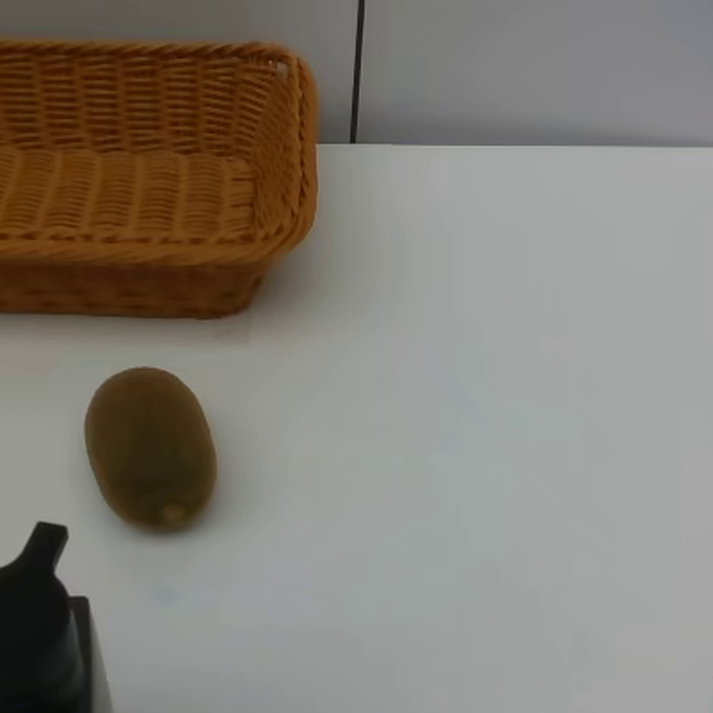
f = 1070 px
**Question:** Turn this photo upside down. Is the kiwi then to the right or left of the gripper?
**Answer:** right

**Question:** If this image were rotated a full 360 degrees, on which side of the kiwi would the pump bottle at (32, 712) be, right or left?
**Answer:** left

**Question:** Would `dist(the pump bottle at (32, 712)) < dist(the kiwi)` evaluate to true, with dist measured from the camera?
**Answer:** yes

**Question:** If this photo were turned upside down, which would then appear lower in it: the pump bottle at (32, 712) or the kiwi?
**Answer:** the kiwi

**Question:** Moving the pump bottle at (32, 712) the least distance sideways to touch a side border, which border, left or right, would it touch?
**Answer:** left

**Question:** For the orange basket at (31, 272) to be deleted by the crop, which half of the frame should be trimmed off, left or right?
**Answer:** left

